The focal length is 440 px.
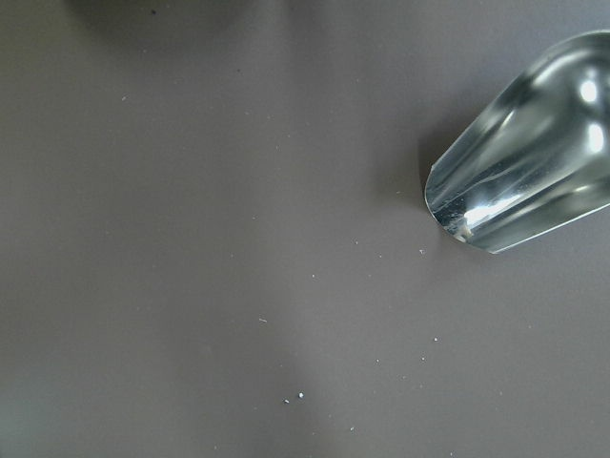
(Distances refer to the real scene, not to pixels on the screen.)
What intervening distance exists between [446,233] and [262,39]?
0.577 ft

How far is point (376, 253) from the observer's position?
30.0 cm

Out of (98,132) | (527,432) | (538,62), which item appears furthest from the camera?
(527,432)

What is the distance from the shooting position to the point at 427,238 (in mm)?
299

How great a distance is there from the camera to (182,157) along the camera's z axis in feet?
0.964

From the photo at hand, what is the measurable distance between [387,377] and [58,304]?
0.236m

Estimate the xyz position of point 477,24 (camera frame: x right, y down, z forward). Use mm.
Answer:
(110, -130, 281)

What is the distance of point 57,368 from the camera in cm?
31.3

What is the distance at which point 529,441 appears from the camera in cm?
31.6

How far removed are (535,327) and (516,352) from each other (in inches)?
0.86

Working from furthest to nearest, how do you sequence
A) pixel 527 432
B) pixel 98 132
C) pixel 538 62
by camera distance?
pixel 527 432 → pixel 98 132 → pixel 538 62

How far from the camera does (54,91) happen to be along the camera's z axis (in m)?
0.290

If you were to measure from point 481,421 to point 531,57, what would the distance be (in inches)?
9.87

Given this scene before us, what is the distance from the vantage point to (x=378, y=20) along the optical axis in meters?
0.282

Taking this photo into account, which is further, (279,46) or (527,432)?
(527,432)

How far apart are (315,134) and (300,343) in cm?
14.5

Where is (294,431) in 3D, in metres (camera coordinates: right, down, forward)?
(-0.008, 0.147, 0.318)

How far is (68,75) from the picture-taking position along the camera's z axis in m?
0.288

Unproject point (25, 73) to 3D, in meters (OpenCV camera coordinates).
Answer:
(-0.185, -0.101, 0.288)

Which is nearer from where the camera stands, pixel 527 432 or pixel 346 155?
pixel 346 155

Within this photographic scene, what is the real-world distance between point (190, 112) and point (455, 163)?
0.174 metres

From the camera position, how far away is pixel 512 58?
0.930 ft
